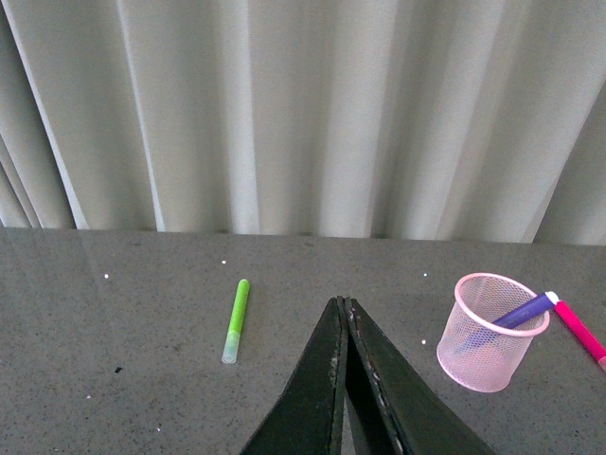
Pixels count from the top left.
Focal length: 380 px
Which is the far one, point 524,278 or point 197,344? Reply in plain English.
When point 524,278 and point 197,344 are compared by camera distance, the farther is point 524,278.
Order point 250,386 and point 83,113 by distance to the camera: which is closest? Reply in plain English.
In this photo, of point 250,386 and point 83,113, the one closer to the camera is point 250,386.
what is distance of point 182,63 to the camera
Use mm. Reply in plain English.
The camera sees point 182,63 at a depth of 514 mm.
Q: distance between point 182,63 and point 197,344 (mm)? Reply in plain English.
A string stretched from point 182,63 to point 197,344 would measure 371 mm.
